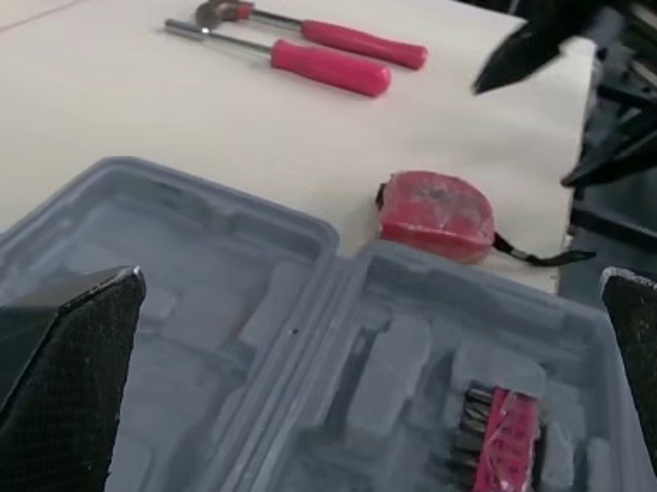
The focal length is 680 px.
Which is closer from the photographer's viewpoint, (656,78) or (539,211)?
(656,78)

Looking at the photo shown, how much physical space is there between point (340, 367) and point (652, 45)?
0.194 meters

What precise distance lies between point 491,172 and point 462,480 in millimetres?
234

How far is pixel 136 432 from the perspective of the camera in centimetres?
21.3

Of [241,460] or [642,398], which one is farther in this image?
[241,460]

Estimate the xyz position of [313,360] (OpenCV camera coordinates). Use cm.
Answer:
(-0.6, 4.1, 24.3)

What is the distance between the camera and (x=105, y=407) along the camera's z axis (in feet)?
0.276

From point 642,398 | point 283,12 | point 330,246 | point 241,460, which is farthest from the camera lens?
point 283,12

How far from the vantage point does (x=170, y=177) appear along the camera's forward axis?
316 mm

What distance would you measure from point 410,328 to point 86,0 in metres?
0.405

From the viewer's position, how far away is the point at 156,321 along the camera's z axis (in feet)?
0.827

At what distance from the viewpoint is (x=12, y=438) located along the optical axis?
2.38 inches

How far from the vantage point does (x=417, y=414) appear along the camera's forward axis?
0.241 m

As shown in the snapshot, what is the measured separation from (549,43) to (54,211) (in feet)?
0.802

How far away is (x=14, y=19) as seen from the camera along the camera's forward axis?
47.0cm

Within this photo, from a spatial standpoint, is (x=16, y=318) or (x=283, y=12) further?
(x=283, y=12)

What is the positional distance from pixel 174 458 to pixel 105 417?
5.26 inches

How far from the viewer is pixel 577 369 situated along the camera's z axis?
276mm

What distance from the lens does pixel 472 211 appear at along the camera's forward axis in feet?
1.145

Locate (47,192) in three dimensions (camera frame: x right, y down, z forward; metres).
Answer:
(-0.133, -0.025, 0.316)

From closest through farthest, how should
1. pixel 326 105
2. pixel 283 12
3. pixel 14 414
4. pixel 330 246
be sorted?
1. pixel 14 414
2. pixel 330 246
3. pixel 326 105
4. pixel 283 12

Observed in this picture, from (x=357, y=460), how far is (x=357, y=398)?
2.2 centimetres

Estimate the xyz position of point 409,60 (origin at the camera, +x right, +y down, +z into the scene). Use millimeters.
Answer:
(63, -146, 530)
